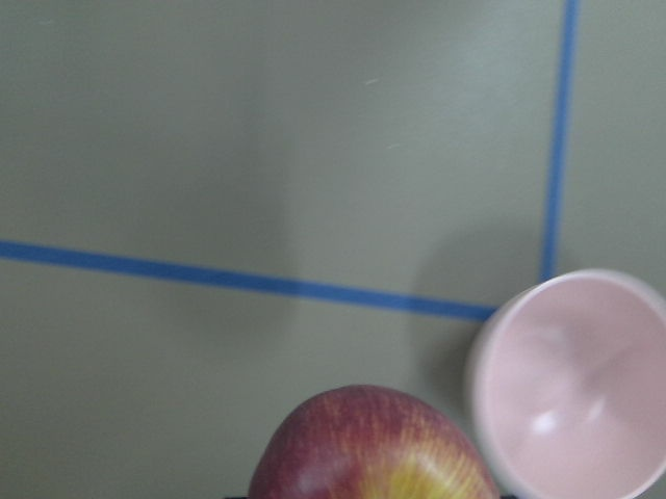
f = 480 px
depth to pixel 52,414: 28 centimeters.
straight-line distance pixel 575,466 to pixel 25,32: 42 centimeters.
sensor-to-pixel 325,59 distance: 31 centimeters.
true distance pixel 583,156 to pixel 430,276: 13 centimeters.
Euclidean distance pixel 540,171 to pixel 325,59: 16 centimeters.
